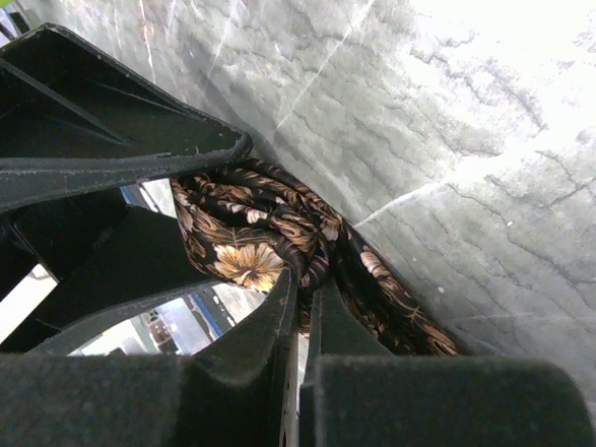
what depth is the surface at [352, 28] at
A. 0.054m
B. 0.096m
B. 0.096m
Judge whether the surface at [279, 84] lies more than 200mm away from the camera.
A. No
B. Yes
A. No
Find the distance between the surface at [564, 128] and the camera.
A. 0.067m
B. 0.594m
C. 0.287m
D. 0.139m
A. 0.067m
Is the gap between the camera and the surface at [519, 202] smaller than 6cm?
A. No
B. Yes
A. No
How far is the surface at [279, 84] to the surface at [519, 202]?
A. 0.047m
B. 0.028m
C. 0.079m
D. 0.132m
C. 0.079m
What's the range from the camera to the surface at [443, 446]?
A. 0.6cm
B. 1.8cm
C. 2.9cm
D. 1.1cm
C. 2.9cm
